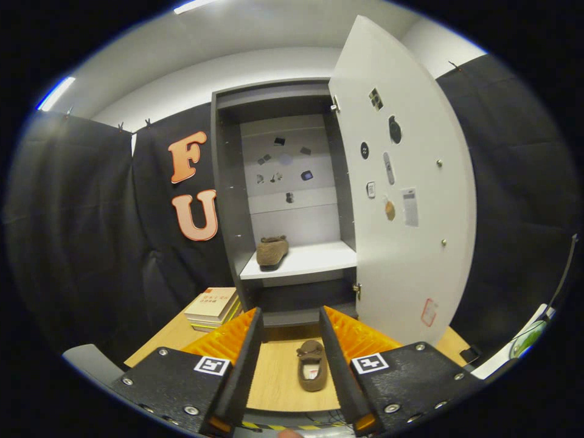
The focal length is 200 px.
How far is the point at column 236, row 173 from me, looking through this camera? Maybe 61.0 centimeters.
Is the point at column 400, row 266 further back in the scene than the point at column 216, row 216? No.
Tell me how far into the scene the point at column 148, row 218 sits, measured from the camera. The point at column 148, row 218 sits about 91.3 centimeters away.
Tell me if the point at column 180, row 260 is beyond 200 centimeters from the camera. No.
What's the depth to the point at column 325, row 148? It's about 73.4 centimeters away.
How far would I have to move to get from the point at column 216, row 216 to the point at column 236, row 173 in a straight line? My estimate is 39.8 centimeters.
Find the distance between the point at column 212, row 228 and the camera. Its depth is about 93.5 centimeters.
